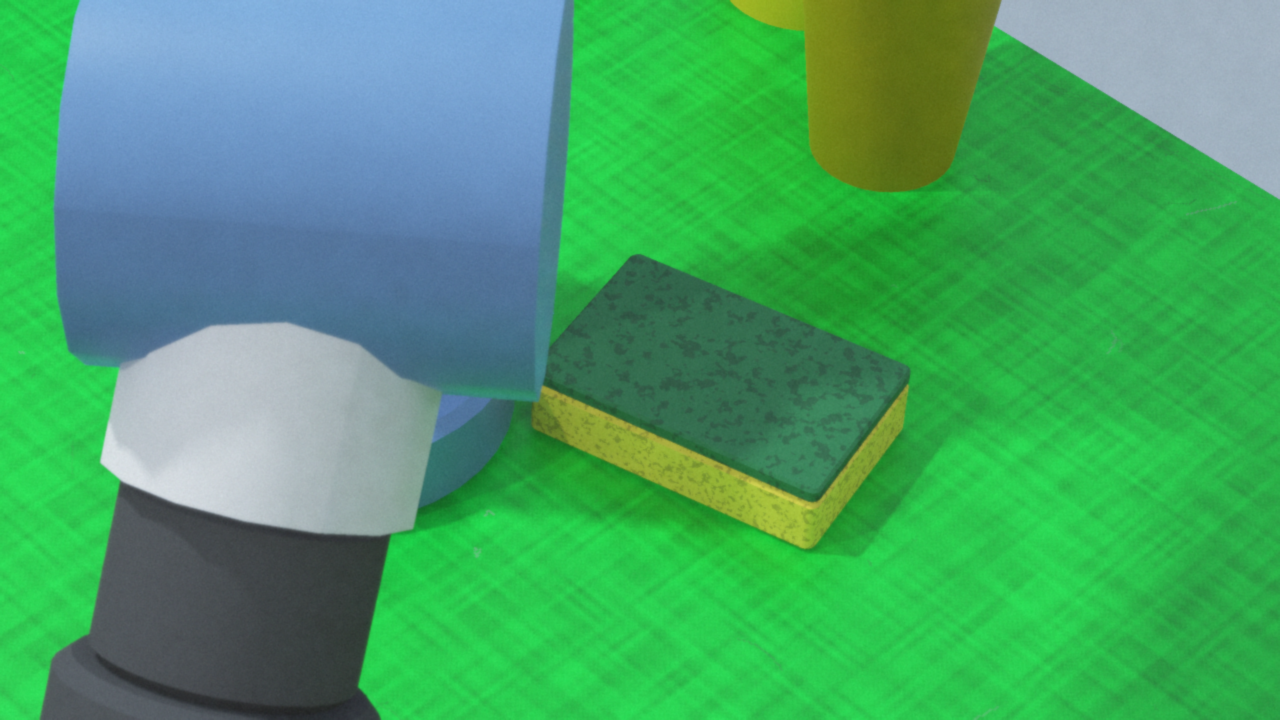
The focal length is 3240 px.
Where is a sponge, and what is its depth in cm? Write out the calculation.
Position in the image: (721, 399)
Edge pixels: (566, 328), (874, 465)
Span in the image = sqrt((874 - 566)^2 + (465 - 328)^2) = 337 px
True span ≈ 10.9 cm
Depth = focal length * true span / span in the image = 3240 * 10.9 / 337 = 104.8 cm
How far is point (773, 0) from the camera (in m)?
1.208
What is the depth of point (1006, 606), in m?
1.010
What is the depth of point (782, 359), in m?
1.046
